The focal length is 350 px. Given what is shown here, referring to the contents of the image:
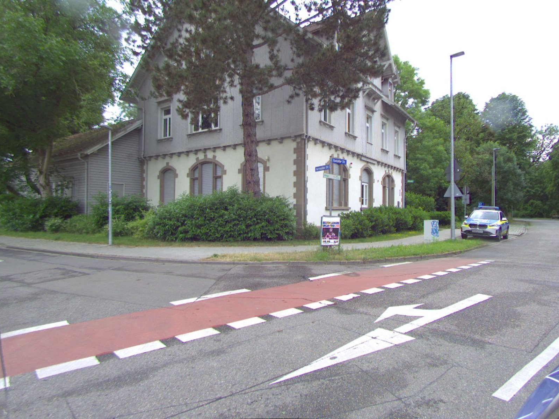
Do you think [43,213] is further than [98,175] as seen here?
No

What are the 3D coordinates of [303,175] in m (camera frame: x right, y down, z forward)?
(1.14, -1.56, 16.28)

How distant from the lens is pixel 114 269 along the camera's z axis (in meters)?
8.92

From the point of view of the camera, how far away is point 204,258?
33.8 ft

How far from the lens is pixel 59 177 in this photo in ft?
76.4

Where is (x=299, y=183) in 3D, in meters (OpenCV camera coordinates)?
(0.94, -1.18, 16.36)

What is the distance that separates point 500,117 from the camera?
56356 mm

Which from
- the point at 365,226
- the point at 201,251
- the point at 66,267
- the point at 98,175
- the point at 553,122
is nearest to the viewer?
the point at 66,267

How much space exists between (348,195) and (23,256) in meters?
15.6

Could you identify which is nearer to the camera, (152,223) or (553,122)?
(152,223)

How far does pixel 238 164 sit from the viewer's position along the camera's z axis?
1862 cm

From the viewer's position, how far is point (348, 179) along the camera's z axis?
20405 mm

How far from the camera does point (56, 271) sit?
8.72 m

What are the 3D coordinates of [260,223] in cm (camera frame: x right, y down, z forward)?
(-73, 53, 1355)

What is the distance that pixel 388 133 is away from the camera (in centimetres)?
2582

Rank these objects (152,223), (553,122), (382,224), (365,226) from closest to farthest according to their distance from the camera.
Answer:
(152,223) < (365,226) < (382,224) < (553,122)

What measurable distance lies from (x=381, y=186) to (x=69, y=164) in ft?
69.8

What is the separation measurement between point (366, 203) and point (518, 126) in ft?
152

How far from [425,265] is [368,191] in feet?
48.8

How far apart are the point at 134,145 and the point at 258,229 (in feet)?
47.2

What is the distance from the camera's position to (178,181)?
2150 cm

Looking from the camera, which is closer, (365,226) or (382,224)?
(365,226)

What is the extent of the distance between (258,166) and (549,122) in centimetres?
6718
